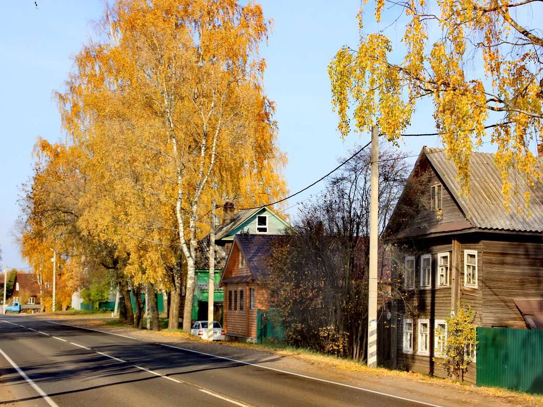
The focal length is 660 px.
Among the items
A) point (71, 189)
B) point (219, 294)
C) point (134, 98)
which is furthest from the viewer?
point (219, 294)

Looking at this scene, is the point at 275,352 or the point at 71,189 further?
the point at 71,189

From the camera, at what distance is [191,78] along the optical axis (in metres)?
33.1

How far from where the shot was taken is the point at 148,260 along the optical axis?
34.2 m

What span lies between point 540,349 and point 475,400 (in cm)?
754

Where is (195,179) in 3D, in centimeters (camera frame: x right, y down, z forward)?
(-381, -119, 3287)

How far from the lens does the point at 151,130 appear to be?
32.3 m

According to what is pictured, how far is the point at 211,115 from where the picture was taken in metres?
33.7

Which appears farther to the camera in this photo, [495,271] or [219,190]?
[219,190]

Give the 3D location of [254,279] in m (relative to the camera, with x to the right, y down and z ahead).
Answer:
(-1.07, 4.65, 40.36)

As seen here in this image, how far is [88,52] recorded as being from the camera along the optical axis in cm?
4332

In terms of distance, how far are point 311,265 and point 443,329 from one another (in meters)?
6.30

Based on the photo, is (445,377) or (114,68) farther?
(114,68)

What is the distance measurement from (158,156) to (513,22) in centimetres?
2228

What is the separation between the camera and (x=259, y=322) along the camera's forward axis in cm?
3706

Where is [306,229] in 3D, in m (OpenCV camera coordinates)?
(1.56, 1.18, 29.57)

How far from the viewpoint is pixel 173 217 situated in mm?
35117

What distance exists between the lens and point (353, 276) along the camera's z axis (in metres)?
28.6

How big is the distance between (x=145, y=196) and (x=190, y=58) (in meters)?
7.41

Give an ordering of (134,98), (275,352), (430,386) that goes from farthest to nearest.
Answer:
(134,98), (275,352), (430,386)

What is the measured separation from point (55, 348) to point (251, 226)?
28.6 meters

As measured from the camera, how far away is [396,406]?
12811mm

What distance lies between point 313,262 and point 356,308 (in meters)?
2.74
